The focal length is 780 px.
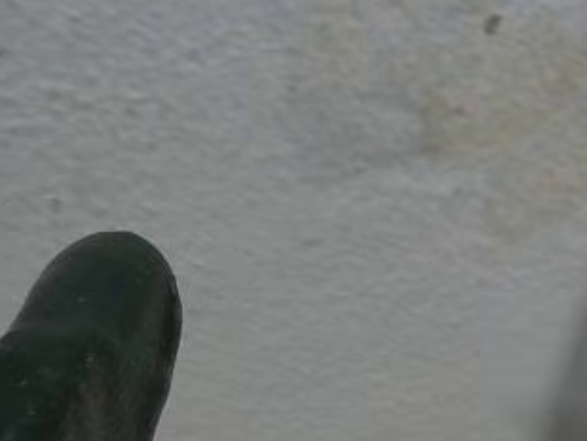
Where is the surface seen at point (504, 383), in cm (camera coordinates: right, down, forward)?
(5.6, 4.3, 20.1)

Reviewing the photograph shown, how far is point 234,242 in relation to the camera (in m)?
0.154

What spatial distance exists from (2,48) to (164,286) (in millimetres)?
49

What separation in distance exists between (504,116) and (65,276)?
0.103m

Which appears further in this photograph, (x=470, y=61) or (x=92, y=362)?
(x=470, y=61)

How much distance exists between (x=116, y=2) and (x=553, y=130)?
9.5cm

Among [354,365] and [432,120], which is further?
[354,365]

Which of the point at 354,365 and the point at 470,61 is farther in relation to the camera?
the point at 354,365

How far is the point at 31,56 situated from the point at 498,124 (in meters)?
0.091

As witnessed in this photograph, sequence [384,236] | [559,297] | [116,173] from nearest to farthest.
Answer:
[116,173], [384,236], [559,297]

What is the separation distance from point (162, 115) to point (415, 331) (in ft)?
0.267

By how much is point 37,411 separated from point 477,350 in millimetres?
144

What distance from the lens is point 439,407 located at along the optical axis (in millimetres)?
198

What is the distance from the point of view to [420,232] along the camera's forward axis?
16.9cm

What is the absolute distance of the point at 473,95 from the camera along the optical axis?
15.6 cm

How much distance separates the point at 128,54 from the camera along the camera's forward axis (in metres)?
0.131

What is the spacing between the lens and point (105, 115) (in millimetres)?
134

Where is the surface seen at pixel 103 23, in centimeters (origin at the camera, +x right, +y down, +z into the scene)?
(-3.0, -3.1, 12.7)

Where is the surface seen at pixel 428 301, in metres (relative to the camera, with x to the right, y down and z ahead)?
(0.032, 0.019, 0.179)

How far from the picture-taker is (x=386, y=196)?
161 mm

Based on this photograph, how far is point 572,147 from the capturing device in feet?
0.560

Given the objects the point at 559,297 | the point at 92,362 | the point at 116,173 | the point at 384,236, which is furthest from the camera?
the point at 559,297

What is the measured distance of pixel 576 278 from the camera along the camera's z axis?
0.625 ft
